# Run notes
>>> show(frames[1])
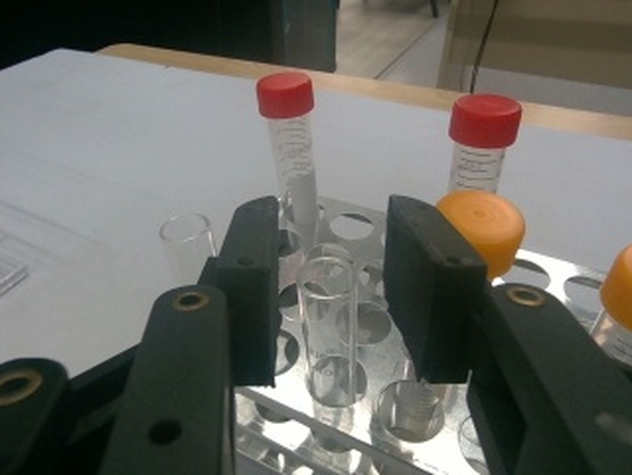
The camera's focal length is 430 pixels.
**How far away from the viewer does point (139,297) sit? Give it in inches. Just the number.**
10.0

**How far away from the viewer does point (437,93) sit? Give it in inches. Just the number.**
20.3

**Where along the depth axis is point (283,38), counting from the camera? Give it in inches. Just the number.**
64.1

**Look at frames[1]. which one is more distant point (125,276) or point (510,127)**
point (125,276)

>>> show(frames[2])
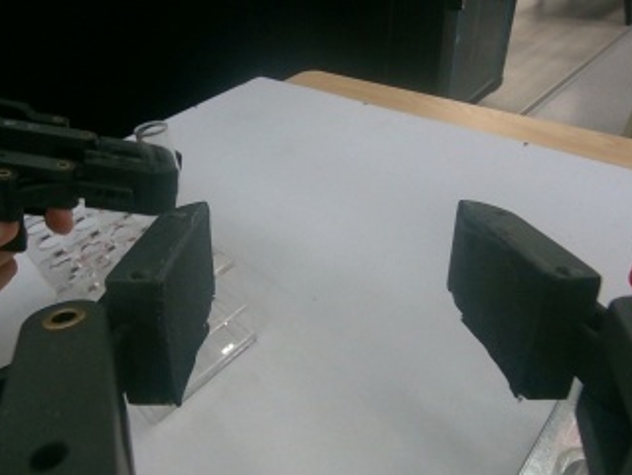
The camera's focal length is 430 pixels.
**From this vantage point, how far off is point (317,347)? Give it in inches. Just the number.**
10.8

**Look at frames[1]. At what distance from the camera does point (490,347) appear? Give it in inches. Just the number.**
2.9

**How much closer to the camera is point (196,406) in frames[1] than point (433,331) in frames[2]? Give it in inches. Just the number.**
8.8

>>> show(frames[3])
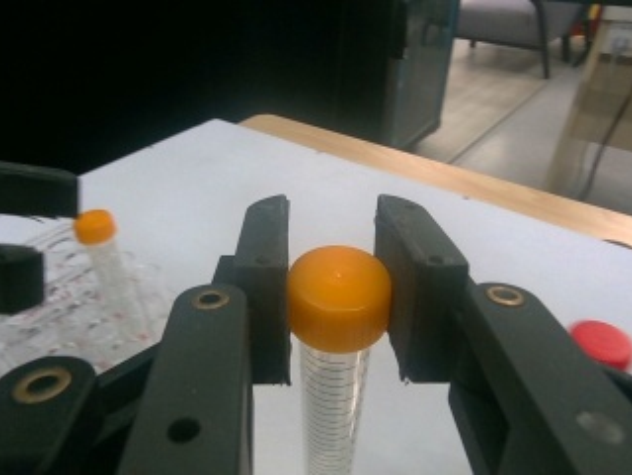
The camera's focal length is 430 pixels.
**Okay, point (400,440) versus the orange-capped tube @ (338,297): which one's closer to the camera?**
orange-capped tube @ (338,297)

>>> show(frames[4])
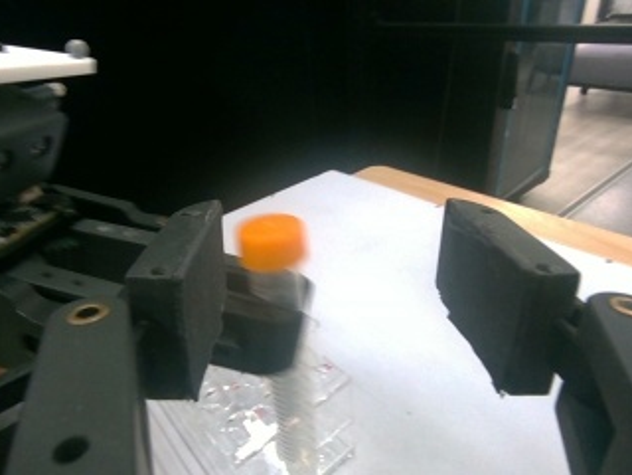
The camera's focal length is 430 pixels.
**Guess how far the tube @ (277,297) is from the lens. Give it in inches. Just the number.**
5.3

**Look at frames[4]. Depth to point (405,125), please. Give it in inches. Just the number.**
60.1

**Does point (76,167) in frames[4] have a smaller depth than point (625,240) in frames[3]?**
No.

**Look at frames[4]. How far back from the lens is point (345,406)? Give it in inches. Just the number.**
12.2

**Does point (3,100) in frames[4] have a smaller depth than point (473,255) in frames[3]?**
Yes.

